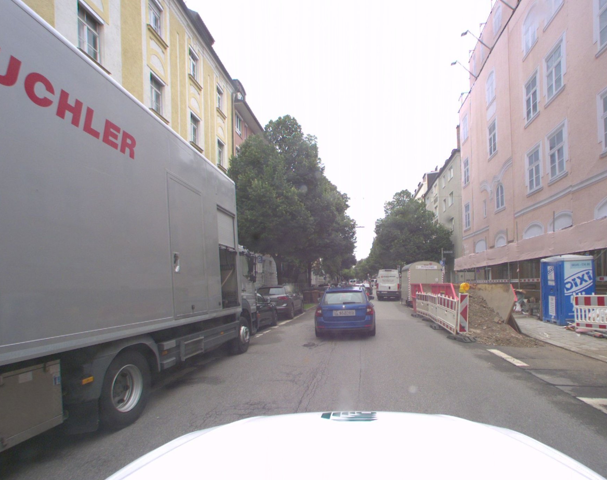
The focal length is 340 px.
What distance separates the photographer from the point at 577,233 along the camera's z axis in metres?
11.0

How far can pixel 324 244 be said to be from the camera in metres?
30.3

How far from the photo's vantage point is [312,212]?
20.6m

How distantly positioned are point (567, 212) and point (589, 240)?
2.77 m

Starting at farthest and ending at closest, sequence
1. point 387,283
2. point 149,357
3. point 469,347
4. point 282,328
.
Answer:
point 387,283
point 282,328
point 469,347
point 149,357

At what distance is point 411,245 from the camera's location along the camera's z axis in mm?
32535

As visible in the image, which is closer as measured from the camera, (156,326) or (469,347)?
(156,326)

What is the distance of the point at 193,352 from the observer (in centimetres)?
544

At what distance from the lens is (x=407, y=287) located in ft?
69.0

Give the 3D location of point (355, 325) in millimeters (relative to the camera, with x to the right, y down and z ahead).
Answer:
(1361, 2186, 8515)

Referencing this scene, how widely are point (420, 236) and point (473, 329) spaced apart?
83.8 feet

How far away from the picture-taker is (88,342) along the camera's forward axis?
331cm

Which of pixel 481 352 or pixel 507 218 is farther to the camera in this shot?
pixel 507 218

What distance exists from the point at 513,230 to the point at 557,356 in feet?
43.4

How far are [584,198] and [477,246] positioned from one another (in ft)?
39.0

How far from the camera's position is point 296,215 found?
18.9 m

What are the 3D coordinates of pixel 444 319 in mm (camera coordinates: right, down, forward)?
(4408, 2414, 9889)

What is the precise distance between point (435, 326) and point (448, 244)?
2719 cm

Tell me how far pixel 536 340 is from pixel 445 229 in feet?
94.1

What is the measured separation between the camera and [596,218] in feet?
36.2

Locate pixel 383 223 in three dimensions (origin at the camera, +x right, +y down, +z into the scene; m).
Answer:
(8.32, -1.64, 34.61)

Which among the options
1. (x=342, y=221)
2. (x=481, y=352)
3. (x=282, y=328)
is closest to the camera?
(x=481, y=352)

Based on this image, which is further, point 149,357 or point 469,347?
point 469,347
